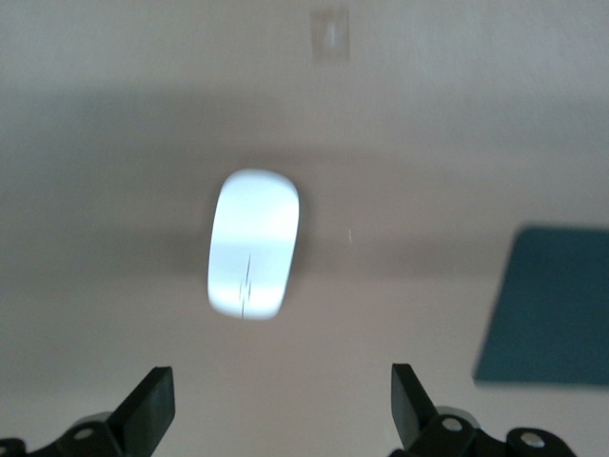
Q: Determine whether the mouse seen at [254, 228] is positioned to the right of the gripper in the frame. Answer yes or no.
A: no
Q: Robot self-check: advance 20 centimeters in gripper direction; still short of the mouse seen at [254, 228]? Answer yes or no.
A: no
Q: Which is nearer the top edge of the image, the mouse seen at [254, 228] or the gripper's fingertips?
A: the mouse seen at [254, 228]
